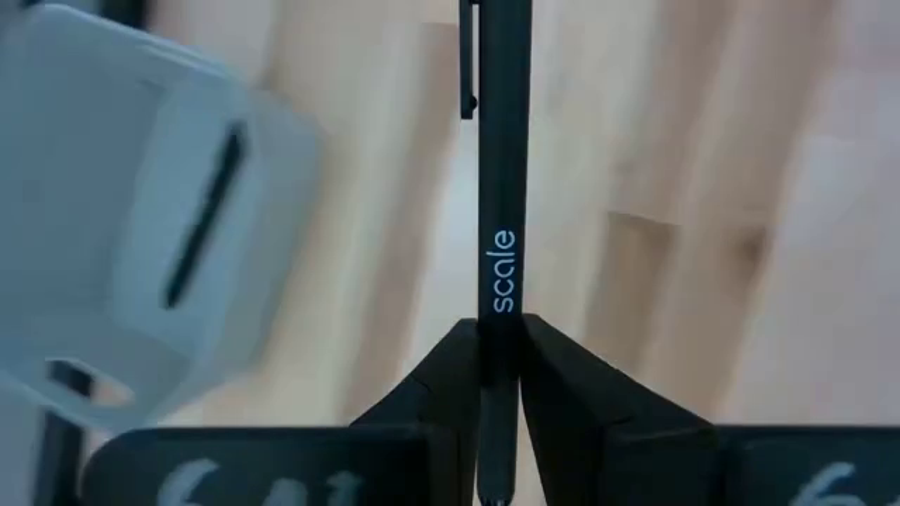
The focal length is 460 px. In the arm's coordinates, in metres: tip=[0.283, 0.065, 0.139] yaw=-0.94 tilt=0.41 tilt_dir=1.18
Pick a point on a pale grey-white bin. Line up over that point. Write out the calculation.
Pale grey-white bin: pixel (123, 110)
Where the gripper would land: (496, 337)
Offset right in the picture ≈ -0.270 m
Offset up in the picture ≈ 0.118 m
Picture right, in the arm's axes = (cos(yaw), sin(yaw)) = (cos(-0.94), sin(-0.94)) = (0.590, -0.808)
Picture up, in the arm's axes = (-sin(yaw), cos(yaw)) = (0.808, 0.590)
Move = offset right · picture right + offset up · picture up = -0.270 · (0.590, -0.808) + 0.118 · (0.808, 0.590) = (-0.064, 0.288) m
New position = tip + move = (0.283, 0.065) + (-0.064, 0.288) = (0.219, 0.353) m
Distance to move = √((-0.064)² + 0.288²) = 0.295 m
Lined up before moving (within 0.02 m)? 0.295 ≥ 0.02, so no
